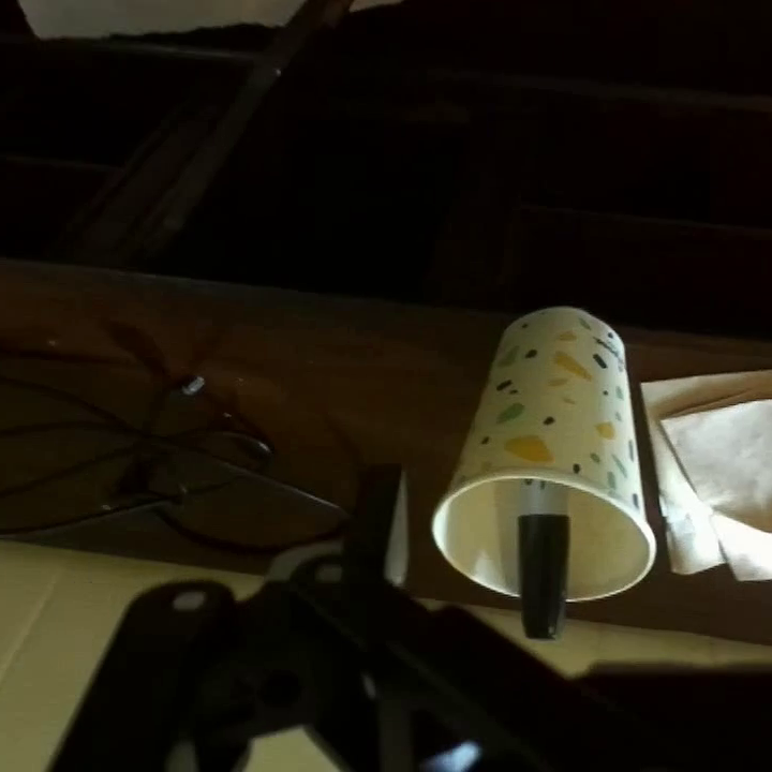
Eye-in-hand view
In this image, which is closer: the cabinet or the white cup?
the white cup
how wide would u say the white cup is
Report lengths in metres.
0.08 m
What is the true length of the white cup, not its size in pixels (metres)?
0.14 m
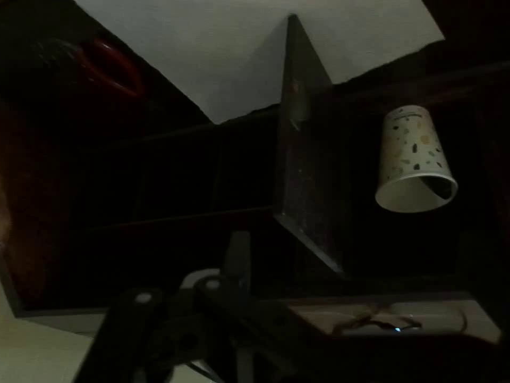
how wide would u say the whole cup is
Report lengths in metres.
0.07 m
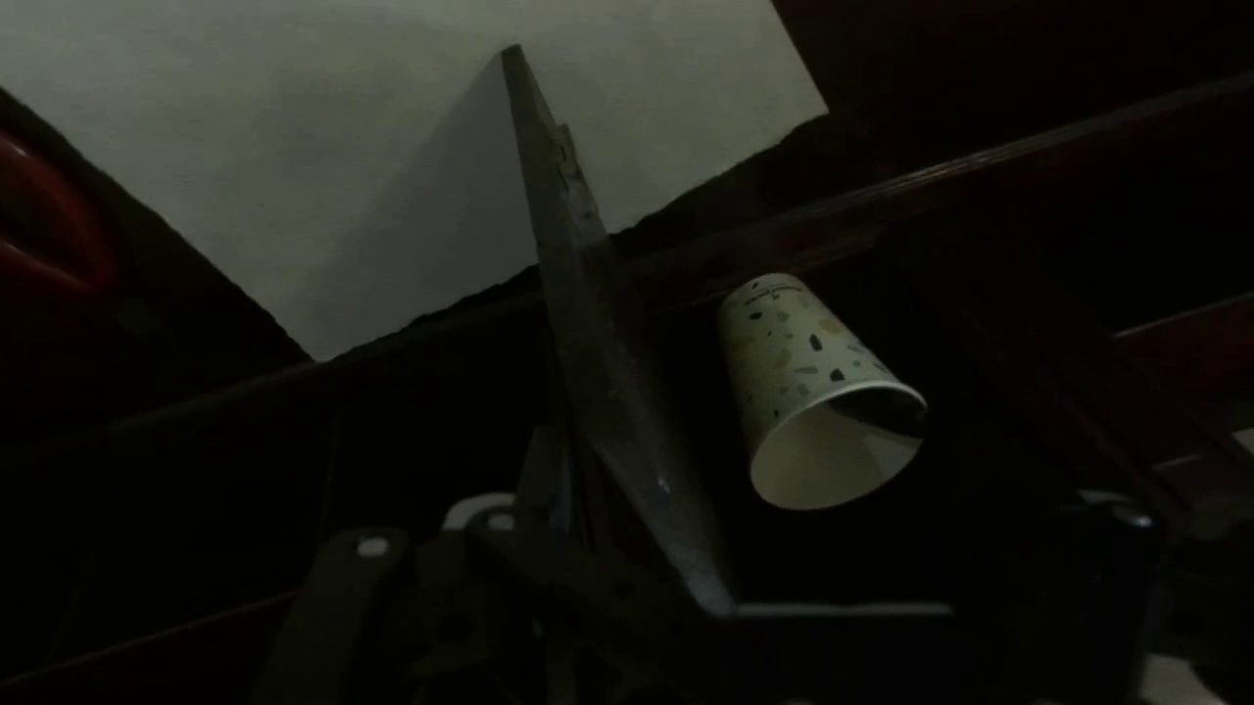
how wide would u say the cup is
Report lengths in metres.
0.08 m
